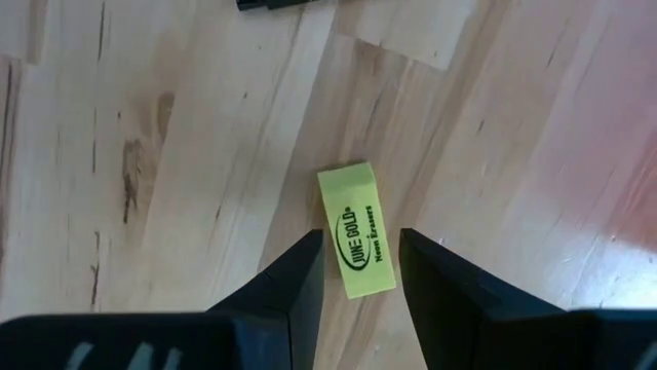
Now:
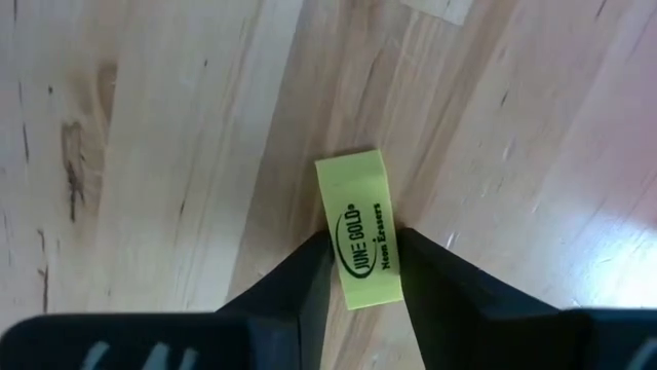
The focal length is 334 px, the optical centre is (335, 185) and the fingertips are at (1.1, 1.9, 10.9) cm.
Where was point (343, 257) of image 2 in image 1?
[342, 252]
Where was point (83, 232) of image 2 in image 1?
[133, 233]
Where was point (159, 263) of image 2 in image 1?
[196, 260]
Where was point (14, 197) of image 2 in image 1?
[81, 203]
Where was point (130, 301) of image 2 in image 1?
[168, 293]
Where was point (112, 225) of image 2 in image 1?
[157, 227]
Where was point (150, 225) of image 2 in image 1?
[190, 227]
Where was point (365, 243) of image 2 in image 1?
[360, 239]
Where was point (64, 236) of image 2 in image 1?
[116, 237]
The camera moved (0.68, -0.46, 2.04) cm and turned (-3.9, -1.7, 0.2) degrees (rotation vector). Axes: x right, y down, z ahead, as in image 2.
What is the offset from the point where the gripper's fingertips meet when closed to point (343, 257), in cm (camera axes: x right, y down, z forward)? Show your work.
In image 1: (342, 252)
Lens distortion: small
With the camera's turn undone = (342, 252) rotated by (3.9, 1.7, -0.2) degrees = (352, 229)
Parallax in y = 229 − 257 = -28 px
Pixels from centre = 229 − 185 = 44 px
Depth = (focal length × move down − pixels from centre × move ahead) / parallax = (334 × (-0.46) − 44 × 2.04) / (-28) = (-153.64 − 89.76) / (-28) = -243.4 / (-28) = 8.7 cm
Right of the camera = (x − centre x) × depth / focal length = (343 − 335) × 8.7 / 334 = 0.2 cm
Down from the camera = (y − centre y) × depth / focal length = (257 − 185) × 8.7 / 334 = 1.9 cm
From the fingertips = (right, down, depth) − fingertips = (0.2, 1.9, 8.7) − (1.1, 1.9, 10.9) = (-0.9, 0.0, -2.2) cm
If I closed now, would that point be between the fingertips? yes
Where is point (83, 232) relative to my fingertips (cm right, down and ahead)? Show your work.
In image 1: (133, 233)
Lens distortion: small
With the camera's turn undone = (133, 233) rotated by (3.9, 1.7, -0.2) degrees = (148, 210)
Parallax in x = 148 − 83 = 65 px
Pixels from centre = 148 − 335 = -187 px
Depth = (focal length × move right − pixels from centre × move ahead) / parallax = (334 × 0.68 − (-187) × 2.04) / 65 = (227.12 − (-381.48)) / 65 = 608.6 / 65 = 9.4 cm
Right of the camera = (x − centre x) × depth / focal length = (83 − 335) × 9.4 / 334 = -7.1 cm
Down from the camera = (y − centre y) × depth / focal length = (232 − 185) × 9.4 / 334 = 1.3 cm
From the fingertips = (right, down, depth) − fingertips = (-7.1, 1.3, 9.4) − (1.1, 1.9, 10.9) = (-8.2, -0.6, -1.5) cm
If I closed now, would that point be between the fingertips? no
